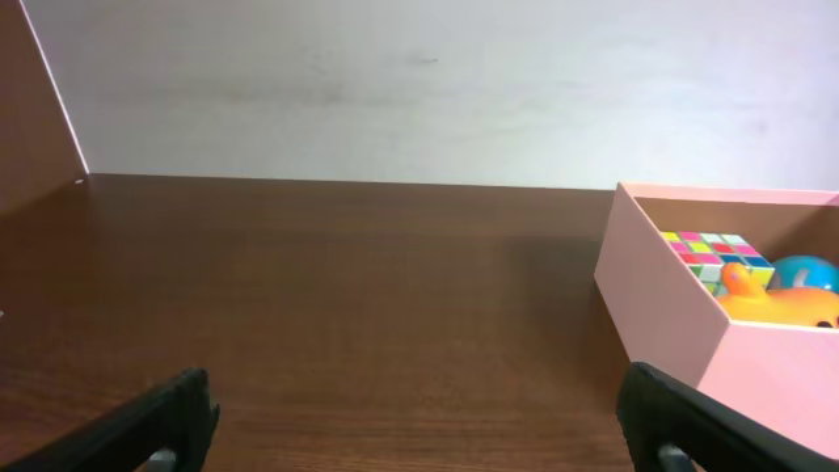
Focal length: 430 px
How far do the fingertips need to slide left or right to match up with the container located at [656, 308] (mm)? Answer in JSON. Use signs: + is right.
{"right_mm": 163}

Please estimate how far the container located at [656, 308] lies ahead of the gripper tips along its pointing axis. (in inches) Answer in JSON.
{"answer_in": 6.7}

